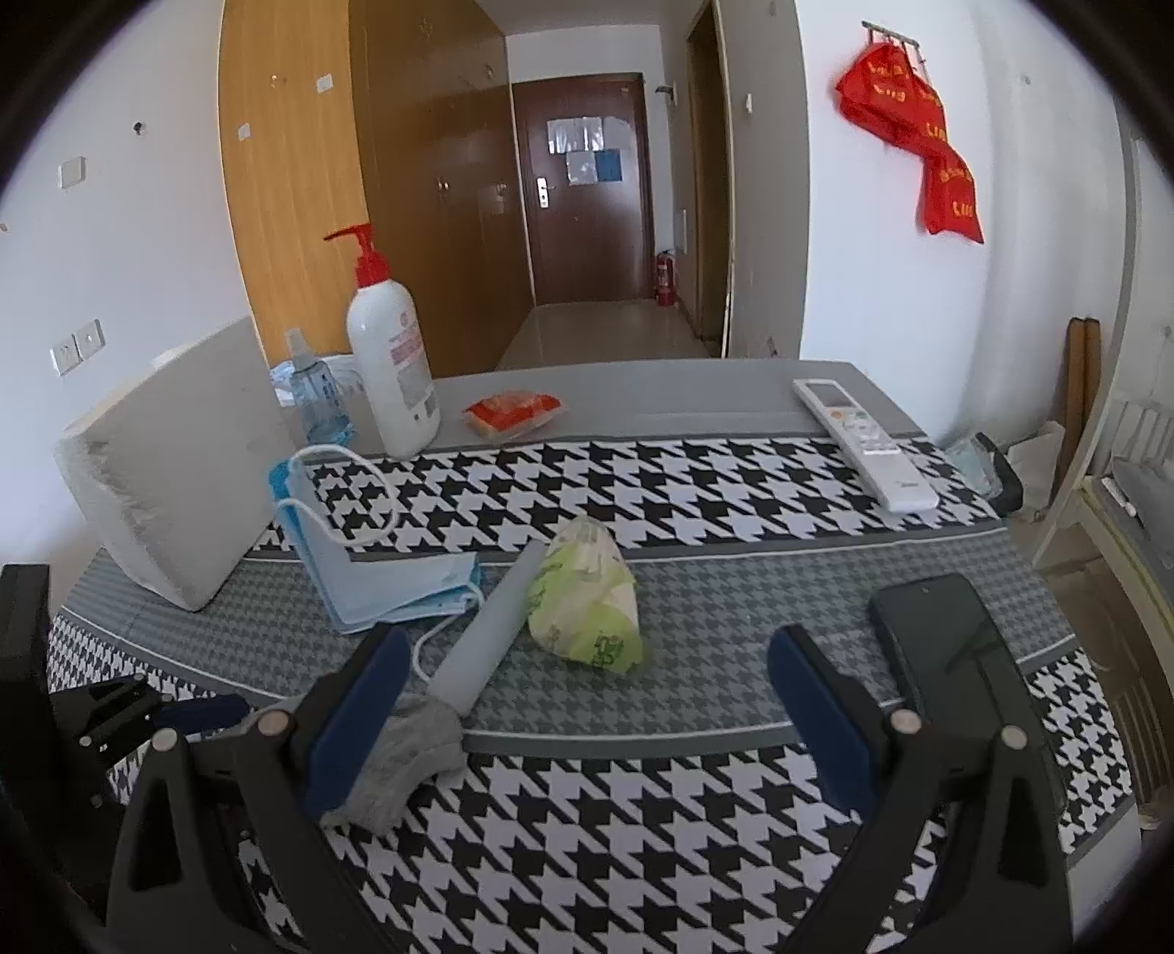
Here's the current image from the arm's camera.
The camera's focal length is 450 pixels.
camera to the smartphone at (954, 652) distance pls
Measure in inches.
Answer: Its depth is about 6.2 in.
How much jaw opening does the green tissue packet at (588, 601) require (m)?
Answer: Something like 0.050 m.
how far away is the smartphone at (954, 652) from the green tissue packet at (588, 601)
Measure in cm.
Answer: Close to 18.7 cm.
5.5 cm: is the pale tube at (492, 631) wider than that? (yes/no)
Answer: no
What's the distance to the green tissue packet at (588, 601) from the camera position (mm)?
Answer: About 190 mm from the camera.
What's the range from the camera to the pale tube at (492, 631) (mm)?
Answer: Close to 206 mm.
